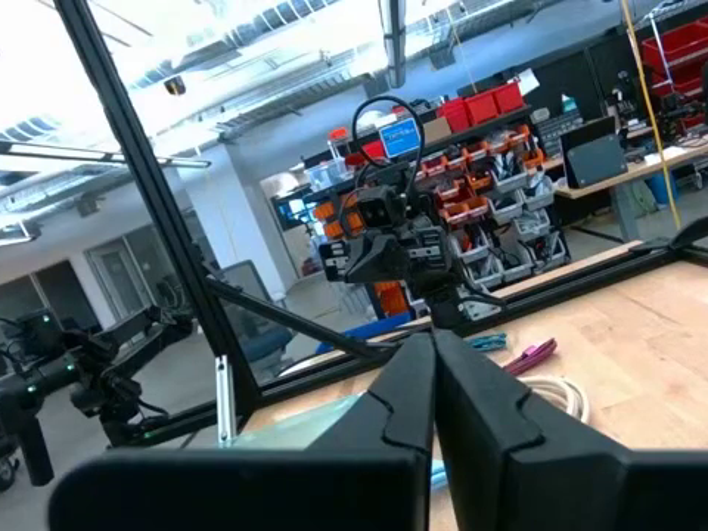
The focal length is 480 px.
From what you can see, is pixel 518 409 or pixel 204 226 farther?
pixel 204 226

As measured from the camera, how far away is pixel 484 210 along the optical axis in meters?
2.270

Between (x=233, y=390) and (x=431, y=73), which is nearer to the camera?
(x=233, y=390)

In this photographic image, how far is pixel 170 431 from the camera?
86.2 cm

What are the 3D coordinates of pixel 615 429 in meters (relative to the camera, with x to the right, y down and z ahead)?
(0.224, 0.141, 0.390)

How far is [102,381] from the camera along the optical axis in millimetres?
844

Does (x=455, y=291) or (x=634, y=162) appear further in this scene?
(x=634, y=162)

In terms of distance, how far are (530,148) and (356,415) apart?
7.821 feet

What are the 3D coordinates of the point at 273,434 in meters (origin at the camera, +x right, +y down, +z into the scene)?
(-0.105, 0.224, 0.636)

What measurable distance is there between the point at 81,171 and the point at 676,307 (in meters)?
5.221

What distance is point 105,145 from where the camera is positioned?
4616mm

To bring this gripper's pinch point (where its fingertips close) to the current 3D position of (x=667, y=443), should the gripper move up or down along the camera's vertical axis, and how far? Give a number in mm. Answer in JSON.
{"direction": "down", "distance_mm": 119}

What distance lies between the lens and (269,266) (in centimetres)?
485.5

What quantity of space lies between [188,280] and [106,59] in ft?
1.167

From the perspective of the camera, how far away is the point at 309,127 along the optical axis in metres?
4.882

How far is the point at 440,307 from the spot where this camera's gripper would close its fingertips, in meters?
0.646

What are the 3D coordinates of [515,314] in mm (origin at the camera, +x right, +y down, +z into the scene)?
(254, 77, 729)

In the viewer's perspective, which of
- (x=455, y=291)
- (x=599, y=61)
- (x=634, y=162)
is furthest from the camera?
(x=599, y=61)

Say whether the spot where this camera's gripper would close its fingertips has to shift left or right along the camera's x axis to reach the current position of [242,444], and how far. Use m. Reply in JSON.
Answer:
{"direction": "left", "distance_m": 0.167}

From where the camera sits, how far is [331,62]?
180.06 inches

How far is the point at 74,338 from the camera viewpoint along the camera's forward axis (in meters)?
0.855

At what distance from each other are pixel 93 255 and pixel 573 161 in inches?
175.27

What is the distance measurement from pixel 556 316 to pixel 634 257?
184 millimetres

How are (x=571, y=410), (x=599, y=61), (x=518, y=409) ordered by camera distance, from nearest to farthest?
(x=518, y=409) → (x=571, y=410) → (x=599, y=61)

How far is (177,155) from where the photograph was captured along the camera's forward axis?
481.2cm

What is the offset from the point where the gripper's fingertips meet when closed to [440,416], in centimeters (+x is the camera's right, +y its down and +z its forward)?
(-0.1, 0.9, -2.1)

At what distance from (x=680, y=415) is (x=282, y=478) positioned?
0.449 metres
